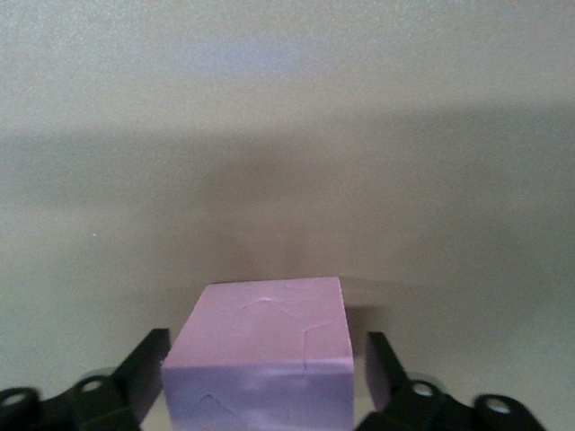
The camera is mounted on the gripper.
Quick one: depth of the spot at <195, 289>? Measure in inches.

I'd estimate 7 in.

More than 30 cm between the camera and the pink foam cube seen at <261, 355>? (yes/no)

no

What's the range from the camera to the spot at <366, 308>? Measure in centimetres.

I'd say 17 cm.

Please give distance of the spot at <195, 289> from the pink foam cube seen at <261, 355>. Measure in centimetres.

I'd say 7 cm.

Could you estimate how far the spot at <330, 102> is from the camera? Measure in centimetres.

Estimated at 13 cm.

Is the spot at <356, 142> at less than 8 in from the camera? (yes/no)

yes

